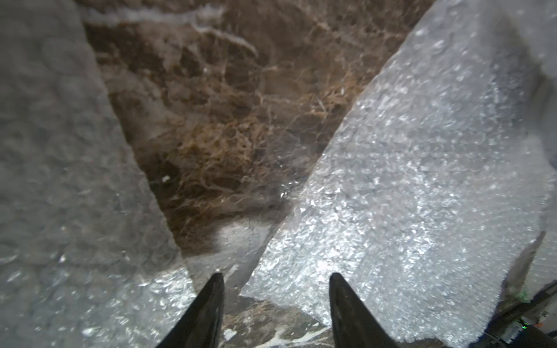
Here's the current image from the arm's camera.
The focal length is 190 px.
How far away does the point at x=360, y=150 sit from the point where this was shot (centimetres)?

11.8 cm

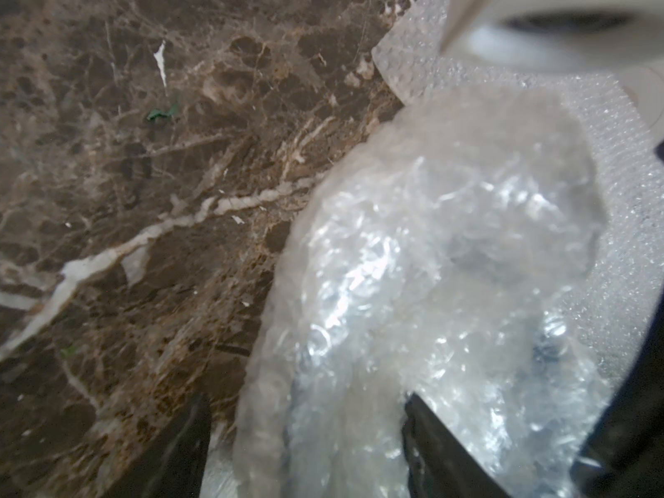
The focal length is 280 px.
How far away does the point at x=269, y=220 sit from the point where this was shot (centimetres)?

12.4 cm

